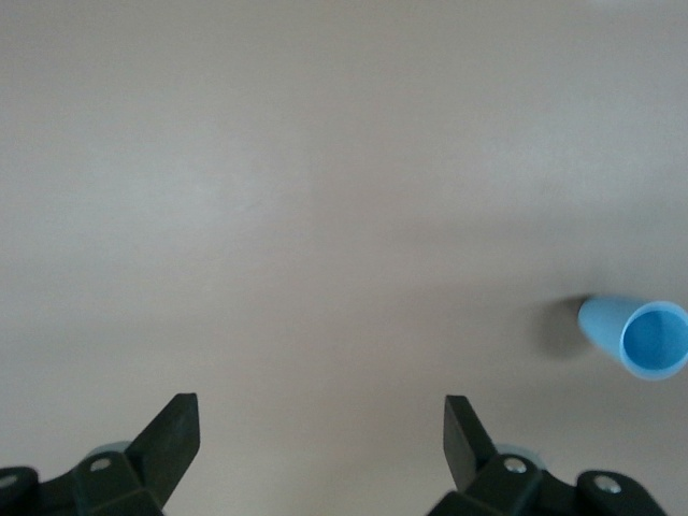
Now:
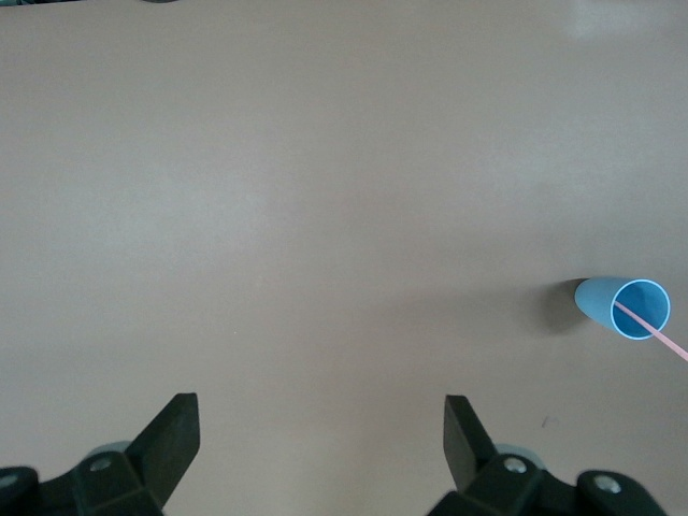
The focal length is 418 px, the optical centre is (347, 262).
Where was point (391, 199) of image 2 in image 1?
[366, 194]
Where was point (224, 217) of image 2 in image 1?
[169, 210]
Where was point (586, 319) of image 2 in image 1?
[590, 345]
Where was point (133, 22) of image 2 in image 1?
out of view
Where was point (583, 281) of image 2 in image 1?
[589, 298]
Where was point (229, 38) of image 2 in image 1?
out of view
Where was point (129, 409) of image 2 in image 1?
[59, 425]
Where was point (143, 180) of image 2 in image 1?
[76, 162]
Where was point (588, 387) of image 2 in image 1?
[589, 421]
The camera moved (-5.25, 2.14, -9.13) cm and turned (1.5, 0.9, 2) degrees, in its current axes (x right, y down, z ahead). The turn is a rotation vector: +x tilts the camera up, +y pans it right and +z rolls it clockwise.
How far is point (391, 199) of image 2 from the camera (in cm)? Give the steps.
Same point in image 1: (366, 194)
Lens distortion: small
Without the rotation = (366, 194) rotated by (-1.5, -0.9, -2) degrees = (357, 205)
Shift in x = 357 - 391 = -34 px
Pixels from centre = 357 - 347 = 10 px
Depth = (focal length * move right - pixels from centre * move ahead) / shift = (418 * (-5.25) - 10 * (-9.13)) / (-34) = (-2194.5 - (-91.3)) / (-34) = -2103.2 / (-34) = 61.9 cm
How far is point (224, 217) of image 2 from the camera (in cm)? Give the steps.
Same point in image 1: (169, 210)
Lens distortion: small
Without the rotation = (169, 210) rotated by (-1.5, -0.9, -2) degrees = (160, 227)
Shift in x = 160 - 224 = -64 px
Pixels from centre = 160 - 347 = -187 px
Depth = (focal length * move right - pixels from centre * move ahead) / shift = (418 * (-5.25) - (-187) * (-9.13)) / (-64) = (-2194.5 - 1707.31) / (-64) = -3901.81 / (-64) = 61.0 cm
